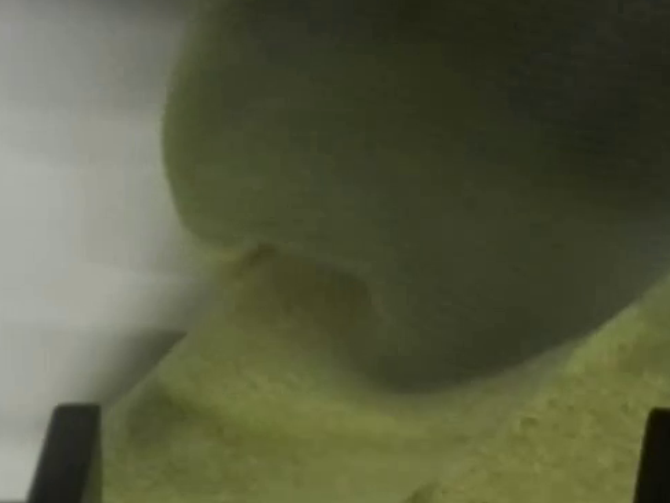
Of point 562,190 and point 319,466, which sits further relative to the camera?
point 319,466

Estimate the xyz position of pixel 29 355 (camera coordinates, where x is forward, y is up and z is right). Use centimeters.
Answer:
(19.7, -2.1, -6.2)

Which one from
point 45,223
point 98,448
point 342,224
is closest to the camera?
point 98,448

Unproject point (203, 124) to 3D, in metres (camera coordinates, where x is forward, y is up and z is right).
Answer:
(0.158, 0.020, -0.021)

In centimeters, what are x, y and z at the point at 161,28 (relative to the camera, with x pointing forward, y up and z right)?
(16.2, 3.6, -2.8)

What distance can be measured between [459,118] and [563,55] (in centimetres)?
1.6

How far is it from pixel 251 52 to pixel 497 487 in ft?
0.336

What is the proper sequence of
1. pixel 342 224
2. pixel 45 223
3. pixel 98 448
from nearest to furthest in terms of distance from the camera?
pixel 98 448 < pixel 342 224 < pixel 45 223

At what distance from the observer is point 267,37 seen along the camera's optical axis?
15.3 centimetres

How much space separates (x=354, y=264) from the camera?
163 millimetres

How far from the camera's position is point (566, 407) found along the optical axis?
0.196 m

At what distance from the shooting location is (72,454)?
5.24 inches

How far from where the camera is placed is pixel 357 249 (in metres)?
0.161

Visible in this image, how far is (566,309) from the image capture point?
0.530ft

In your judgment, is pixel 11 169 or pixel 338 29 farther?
pixel 11 169

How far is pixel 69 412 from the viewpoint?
0.146m

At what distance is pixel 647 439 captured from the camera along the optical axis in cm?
16.6

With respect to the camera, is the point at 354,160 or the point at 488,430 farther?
the point at 488,430

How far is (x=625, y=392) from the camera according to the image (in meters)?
0.194

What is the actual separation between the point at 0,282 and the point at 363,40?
8.5 cm

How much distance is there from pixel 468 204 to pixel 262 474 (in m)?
0.065

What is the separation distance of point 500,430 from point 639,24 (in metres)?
0.084

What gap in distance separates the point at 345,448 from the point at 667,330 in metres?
0.060
